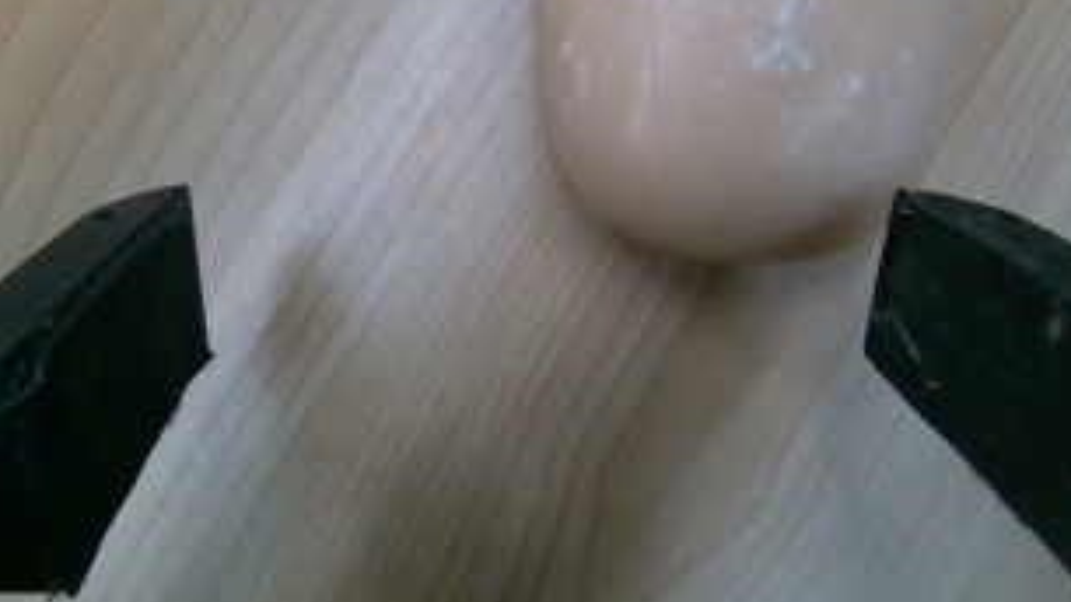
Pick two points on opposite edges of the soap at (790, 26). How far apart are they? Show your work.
True size ≈ 5.4 cm
Edges: (537, 26), (957, 26)
Apparent size = 957 − 537 = 420 px
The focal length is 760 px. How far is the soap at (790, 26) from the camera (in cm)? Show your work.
Depth = focal length × true size / apparent size = 760 × 5.4 / 420 = 9.8 cm
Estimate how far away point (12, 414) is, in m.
0.060
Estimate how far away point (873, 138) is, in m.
0.095
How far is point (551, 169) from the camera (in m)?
0.118
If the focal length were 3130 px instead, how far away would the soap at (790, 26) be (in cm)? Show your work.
Depth = focal length × true size / apparent size = 3130 × 5.4 / 420 = 40.2 cm
